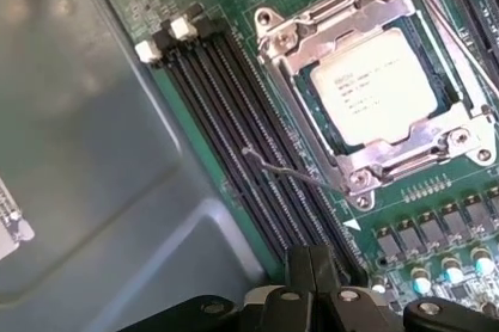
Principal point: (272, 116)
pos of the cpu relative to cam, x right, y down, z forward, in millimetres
(42, -7, 195)
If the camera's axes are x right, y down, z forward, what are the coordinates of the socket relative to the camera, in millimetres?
(36, -43, 187)
